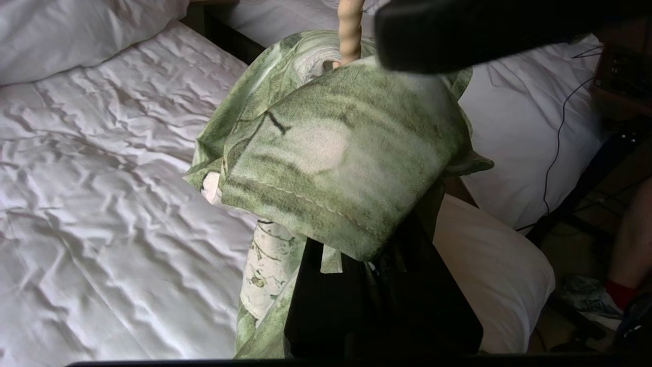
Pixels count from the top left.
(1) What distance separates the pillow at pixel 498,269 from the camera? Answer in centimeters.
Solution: About 54.1cm
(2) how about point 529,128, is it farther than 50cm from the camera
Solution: Yes
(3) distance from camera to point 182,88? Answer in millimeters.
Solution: About 761mm
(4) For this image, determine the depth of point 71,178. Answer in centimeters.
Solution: About 52.4cm
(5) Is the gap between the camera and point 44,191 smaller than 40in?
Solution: Yes
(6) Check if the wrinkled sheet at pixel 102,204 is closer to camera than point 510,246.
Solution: Yes
